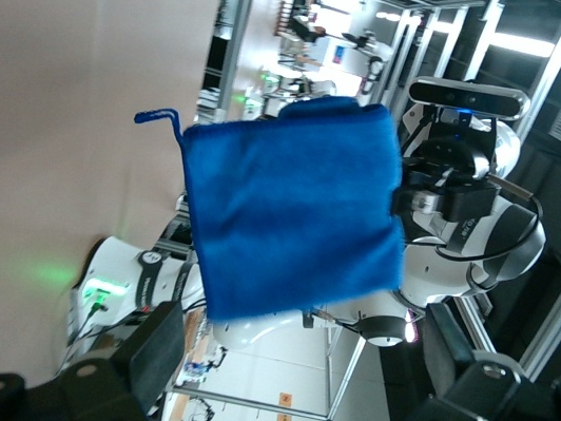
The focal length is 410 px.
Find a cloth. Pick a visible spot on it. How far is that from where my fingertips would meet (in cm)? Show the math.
Where the fingertips would meet: pixel (304, 326), depth ≈ 16.4 cm
Cloth: pixel (295, 230), depth ≈ 23.5 cm
Forward = object depth - fingertip depth = 23.5 - 16.4 = 7.1 cm
Right of the fingertips ≈ -0.9 cm
Down from the fingertips ≈ -2.9 cm
Total distance = √(forward² + right² + down²) = √(7.1² + (-0.9)² + (-2.9)²) = 7.7 cm
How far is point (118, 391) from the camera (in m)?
0.097
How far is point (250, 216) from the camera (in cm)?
22.7
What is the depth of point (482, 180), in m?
0.349
